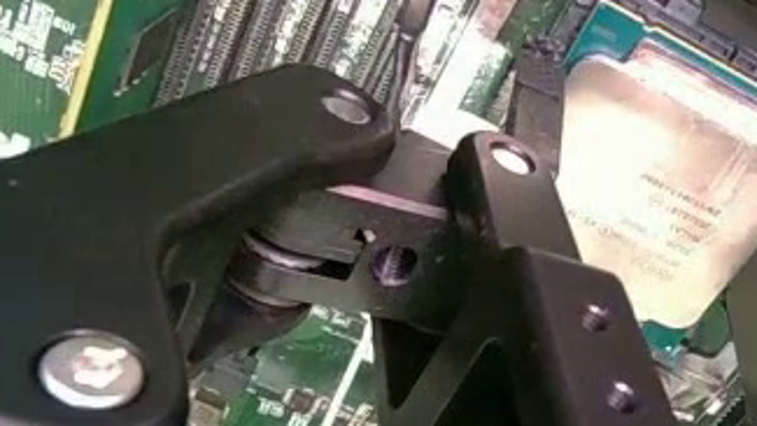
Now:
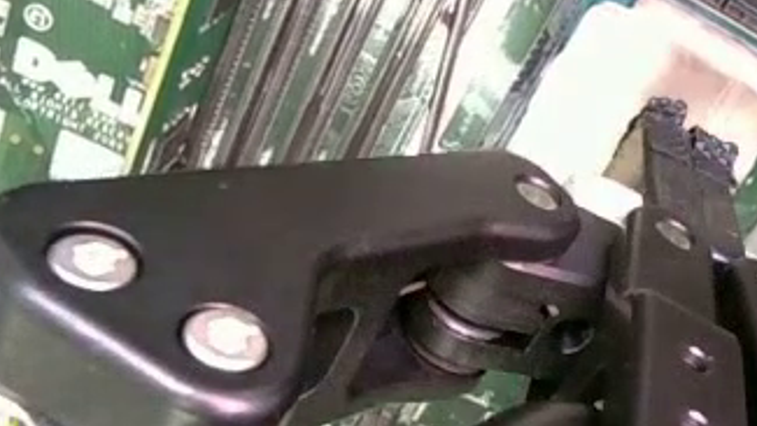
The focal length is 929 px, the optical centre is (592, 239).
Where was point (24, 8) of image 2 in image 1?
out of view
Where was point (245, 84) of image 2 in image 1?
hidden
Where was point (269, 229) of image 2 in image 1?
moved
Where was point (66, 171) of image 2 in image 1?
out of view
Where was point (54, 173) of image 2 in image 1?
out of view
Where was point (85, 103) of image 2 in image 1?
out of view
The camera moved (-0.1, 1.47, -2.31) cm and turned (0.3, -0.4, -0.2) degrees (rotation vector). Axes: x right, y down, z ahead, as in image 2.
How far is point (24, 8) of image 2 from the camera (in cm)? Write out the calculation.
Match in image 1: out of view, so can't triangulate
Estimated depth ~ 17.4 cm
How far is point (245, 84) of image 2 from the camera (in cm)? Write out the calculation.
Match in image 1: hidden, so can't triangulate
Estimated depth ~ 17.7 cm
